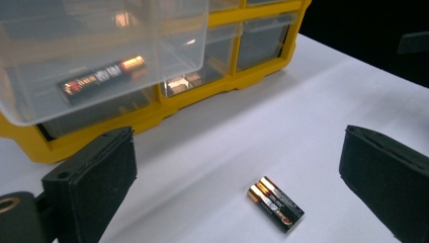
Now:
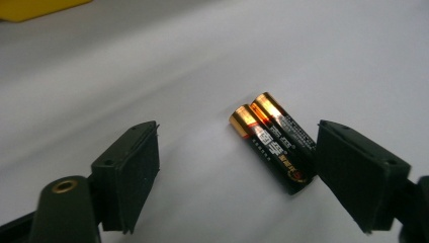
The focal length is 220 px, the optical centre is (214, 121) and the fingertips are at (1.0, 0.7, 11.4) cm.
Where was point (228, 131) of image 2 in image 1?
[246, 199]
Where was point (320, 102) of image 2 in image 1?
[296, 180]
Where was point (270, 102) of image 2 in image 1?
[268, 181]
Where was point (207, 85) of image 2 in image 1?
[231, 173]
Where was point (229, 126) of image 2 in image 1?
[246, 196]
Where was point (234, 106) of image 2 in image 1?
[248, 185]
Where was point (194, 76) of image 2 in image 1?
[224, 167]
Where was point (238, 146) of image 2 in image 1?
[252, 207]
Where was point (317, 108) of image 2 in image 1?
[295, 183]
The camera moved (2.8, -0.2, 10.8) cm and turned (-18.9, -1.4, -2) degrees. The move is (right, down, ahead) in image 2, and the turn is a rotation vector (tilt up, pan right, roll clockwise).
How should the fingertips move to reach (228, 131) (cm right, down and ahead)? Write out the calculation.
Same point in image 1: (246, 199)
Lens distortion: small
Without the rotation = (246, 199) rotated by (18.9, 1.4, 2) degrees = (248, 125)
Disparity in x = 248 − 228 = 20 px
Pixels from centre = 248 − 214 = 34 px
Depth = (focal length × move right − pixels from centre × move ahead) ÷ disparity = (220 × 2.8 − 34 × 10.8) ÷ 20 = (616 − 367.2) ÷ 20 = 248.8 ÷ 20 = 12.4 cm
Right of the camera = (x − centre x) × depth ÷ focal length = (228 − 214) × 12.4 ÷ 220 = 0.8 cm
Down from the camera = (y − centre y) × depth ÷ focal length = (131 − 121) × 12.4 ÷ 220 = 0.6 cm
Offset = (right, down, depth) − fingertips = (0.8, 0.6, 12.4) − (1.0, 0.7, 11.4) = (-0.2, -0.1, 1.0) cm
Between the fingers? maybe
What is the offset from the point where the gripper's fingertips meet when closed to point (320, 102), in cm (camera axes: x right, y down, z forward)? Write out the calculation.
Same point in image 1: (296, 180)
Lens distortion: small
Without the rotation = (296, 180) rotated by (18.9, 1.4, 2) degrees = (298, 109)
Disparity in x = 298 − 320 = -22 px
Pixels from centre = 298 − 214 = 84 px
Depth = (focal length × move right − pixels from centre × move ahead) ÷ disparity = (220 × 2.8 − 84 × 10.8) ÷ (-22) = (616 − 907.2) ÷ (-22) = -291.2 ÷ (-22) = 13.2 cm
Right of the camera = (x − centre x) × depth ÷ focal length = (320 − 214) × 13.2 ÷ 220 = 6.4 cm
Down from the camera = (y − centre y) × depth ÷ focal length = (102 − 121) × 13.2 ÷ 220 = -1.1 cm
Offset = (right, down, depth) − fingertips = (6.4, -1.1, 13.2) − (1.0, 0.7, 11.4) = (5.4, -1.8, 1.8) cm
Between the fingers? no
